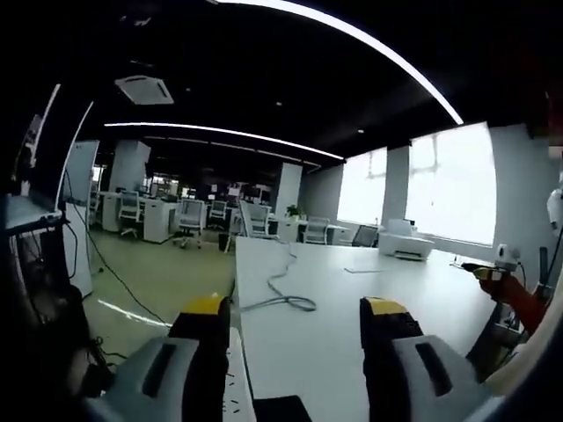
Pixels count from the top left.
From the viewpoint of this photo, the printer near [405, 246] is 1.12 m away.
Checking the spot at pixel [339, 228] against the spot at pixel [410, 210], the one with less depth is the spot at pixel [410, 210].
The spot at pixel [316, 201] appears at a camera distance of 6.12 m.
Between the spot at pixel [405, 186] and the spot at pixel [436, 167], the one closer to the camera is the spot at pixel [436, 167].
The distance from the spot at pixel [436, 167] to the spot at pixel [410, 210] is 0.93 m.
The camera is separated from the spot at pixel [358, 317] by 0.35 m.
